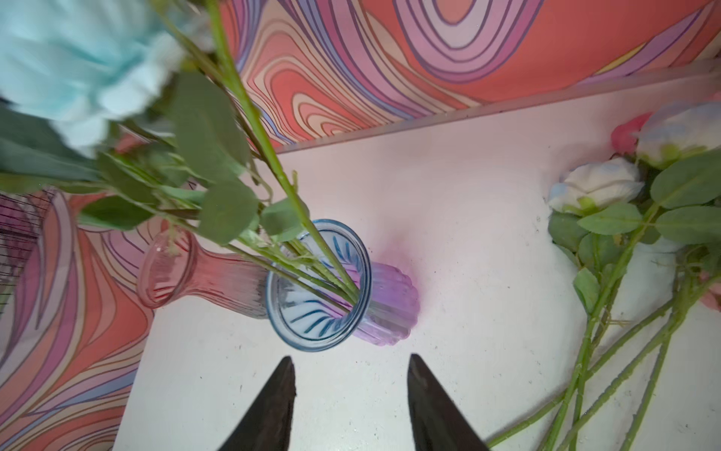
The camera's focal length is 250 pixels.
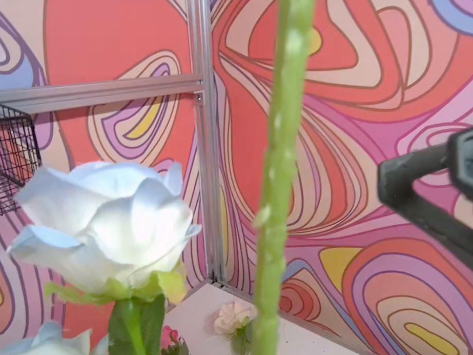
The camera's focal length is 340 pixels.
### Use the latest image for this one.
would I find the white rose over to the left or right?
left

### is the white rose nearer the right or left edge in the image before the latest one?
right

